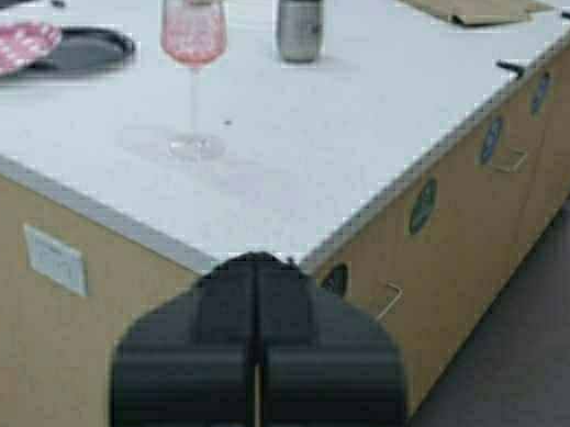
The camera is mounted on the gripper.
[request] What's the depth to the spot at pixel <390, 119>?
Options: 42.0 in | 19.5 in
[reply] 42.0 in
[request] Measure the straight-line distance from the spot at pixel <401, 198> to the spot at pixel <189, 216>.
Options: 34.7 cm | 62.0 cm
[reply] 34.7 cm
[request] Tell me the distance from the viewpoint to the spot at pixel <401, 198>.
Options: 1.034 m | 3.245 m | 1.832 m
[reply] 1.034 m
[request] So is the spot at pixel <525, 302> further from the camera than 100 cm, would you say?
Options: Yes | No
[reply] Yes
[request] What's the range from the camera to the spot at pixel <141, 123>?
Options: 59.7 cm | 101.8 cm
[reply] 101.8 cm
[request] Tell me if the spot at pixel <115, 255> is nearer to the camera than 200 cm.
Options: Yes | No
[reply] Yes
